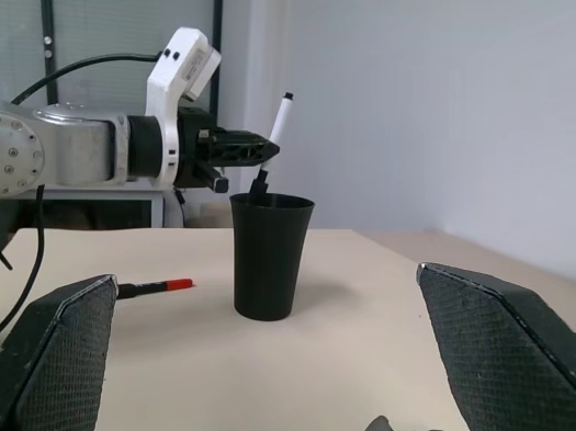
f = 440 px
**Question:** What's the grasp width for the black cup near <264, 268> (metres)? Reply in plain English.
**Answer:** For the black cup near <264, 268>, the width is 0.06 metres.

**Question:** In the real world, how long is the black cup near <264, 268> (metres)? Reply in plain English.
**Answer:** Physically, the black cup near <264, 268> is about 0.13 metres in length.

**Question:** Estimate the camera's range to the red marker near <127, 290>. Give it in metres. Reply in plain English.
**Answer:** From the viewpoint of this photo, the red marker near <127, 290> is 0.46 metres away.

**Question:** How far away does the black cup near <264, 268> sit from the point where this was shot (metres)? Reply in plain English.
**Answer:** Measured from the camera, the black cup near <264, 268> is 0.41 metres away.

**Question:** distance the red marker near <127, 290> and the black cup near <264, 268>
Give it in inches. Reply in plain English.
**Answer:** The segment joining the red marker near <127, 290> and the black cup near <264, 268> has a length of 6 inches.

